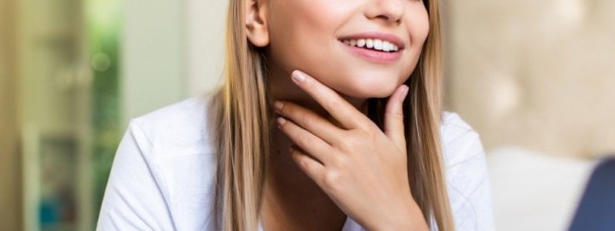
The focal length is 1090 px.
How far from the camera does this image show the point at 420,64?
1.10 m

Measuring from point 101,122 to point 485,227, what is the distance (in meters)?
1.60

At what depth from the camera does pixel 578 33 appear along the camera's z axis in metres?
1.99

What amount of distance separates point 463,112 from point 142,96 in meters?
0.81

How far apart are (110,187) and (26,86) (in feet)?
5.05

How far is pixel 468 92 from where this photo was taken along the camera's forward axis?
2.16 m

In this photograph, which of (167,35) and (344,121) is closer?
(344,121)

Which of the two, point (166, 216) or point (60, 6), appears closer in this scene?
point (166, 216)

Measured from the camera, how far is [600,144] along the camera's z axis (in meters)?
1.96

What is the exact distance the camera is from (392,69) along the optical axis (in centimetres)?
103

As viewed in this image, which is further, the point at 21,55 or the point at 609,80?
the point at 21,55

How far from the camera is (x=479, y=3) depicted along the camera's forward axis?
2138 millimetres

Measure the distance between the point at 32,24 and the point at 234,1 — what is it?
4.99 ft

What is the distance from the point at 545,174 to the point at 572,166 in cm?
5

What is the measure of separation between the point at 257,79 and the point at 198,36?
4.87ft

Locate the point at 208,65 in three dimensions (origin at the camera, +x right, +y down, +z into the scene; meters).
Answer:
(-0.23, -0.12, 2.52)

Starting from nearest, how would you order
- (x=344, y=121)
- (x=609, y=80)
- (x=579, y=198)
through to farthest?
(x=579, y=198) < (x=344, y=121) < (x=609, y=80)

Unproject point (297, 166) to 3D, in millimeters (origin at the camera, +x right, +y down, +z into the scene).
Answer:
(-11, 53, 1120)

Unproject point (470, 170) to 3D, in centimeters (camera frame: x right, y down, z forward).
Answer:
(17, 6, 114)

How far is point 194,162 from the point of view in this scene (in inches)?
41.3

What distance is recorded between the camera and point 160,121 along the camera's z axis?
3.47 feet

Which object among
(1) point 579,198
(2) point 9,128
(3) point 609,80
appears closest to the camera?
(1) point 579,198

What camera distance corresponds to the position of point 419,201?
1.08m
